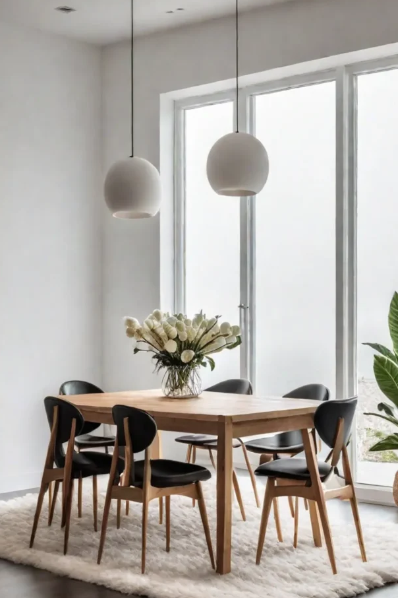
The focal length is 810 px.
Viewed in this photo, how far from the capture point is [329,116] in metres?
5.84

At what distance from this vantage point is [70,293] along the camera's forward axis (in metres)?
6.56

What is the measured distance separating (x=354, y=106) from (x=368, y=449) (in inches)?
93.2

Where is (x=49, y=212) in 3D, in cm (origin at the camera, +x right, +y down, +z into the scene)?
(-117, -67, 638)

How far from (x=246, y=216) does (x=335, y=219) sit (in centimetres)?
84

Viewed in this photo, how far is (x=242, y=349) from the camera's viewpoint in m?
6.29

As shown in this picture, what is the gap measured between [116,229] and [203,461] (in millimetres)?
2051

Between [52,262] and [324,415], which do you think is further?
[52,262]

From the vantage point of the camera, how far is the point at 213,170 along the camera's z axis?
424 centimetres

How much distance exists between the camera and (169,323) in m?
4.45

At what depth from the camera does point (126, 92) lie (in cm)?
676

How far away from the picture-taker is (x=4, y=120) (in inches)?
238

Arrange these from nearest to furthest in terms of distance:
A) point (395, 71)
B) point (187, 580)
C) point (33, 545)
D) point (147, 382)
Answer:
1. point (187, 580)
2. point (33, 545)
3. point (395, 71)
4. point (147, 382)

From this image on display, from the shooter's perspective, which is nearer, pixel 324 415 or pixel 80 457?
pixel 324 415

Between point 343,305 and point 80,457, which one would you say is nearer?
point 80,457

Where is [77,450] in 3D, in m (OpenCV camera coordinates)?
(-0.86, 1.07, 5.74)

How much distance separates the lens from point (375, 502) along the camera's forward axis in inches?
210

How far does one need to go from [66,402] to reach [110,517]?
1043 mm

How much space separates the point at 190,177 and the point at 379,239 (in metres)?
1.89

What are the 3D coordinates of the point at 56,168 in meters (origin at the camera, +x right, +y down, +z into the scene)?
(-1.13, -1.03, 6.46)

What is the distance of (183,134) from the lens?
6751 mm

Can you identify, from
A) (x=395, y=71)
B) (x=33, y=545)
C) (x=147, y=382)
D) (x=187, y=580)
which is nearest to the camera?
(x=187, y=580)

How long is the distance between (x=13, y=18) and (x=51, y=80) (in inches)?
22.8
